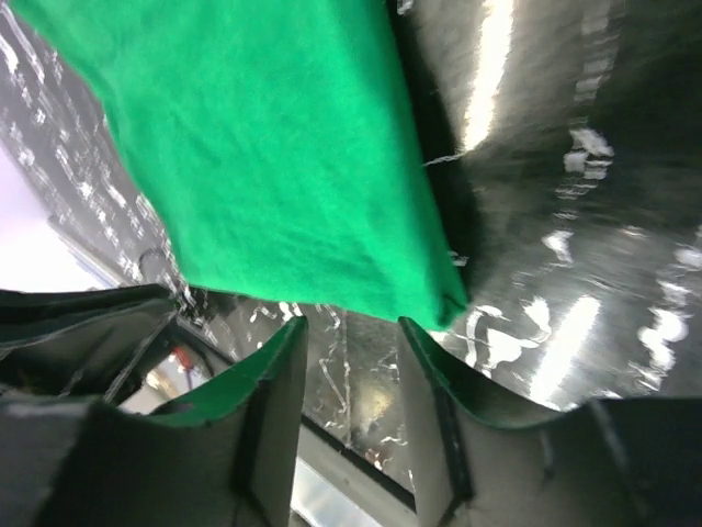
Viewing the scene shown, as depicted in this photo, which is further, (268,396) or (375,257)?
(375,257)

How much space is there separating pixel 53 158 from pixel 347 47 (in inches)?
18.29

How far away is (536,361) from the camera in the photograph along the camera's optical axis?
0.582 feet

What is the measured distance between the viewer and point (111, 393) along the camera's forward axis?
0.874 feet

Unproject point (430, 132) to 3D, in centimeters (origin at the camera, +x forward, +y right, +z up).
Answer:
(14.3, 2.5, 4.5)

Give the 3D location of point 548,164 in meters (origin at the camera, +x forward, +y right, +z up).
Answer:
(0.124, 0.056, 0.030)

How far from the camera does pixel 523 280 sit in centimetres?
15.6

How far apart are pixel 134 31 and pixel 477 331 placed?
7.79 inches

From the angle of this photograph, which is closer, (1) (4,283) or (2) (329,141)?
(2) (329,141)

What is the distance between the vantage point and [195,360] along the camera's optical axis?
0.578 m

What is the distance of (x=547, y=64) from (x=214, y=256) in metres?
0.197

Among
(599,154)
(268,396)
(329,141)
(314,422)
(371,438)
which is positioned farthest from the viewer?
(314,422)

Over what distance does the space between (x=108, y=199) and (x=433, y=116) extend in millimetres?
389

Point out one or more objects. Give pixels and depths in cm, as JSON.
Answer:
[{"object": "green t-shirt", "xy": [274, 165], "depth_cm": 18.3}]

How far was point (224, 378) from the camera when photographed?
0.092 meters

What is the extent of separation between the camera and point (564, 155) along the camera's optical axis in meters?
0.120

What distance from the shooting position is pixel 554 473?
40 mm

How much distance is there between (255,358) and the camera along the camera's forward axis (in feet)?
0.337
